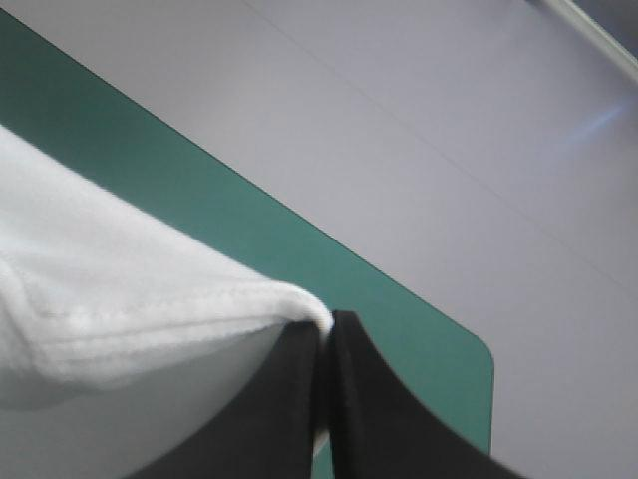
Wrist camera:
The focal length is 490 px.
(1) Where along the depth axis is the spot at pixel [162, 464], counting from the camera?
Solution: About 61 millimetres.
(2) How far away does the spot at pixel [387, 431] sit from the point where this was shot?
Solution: Roughly 71 millimetres from the viewpoint.
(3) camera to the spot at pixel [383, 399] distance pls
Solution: It's 80 millimetres away.
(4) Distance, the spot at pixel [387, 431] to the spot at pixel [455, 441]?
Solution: 9 millimetres or so.
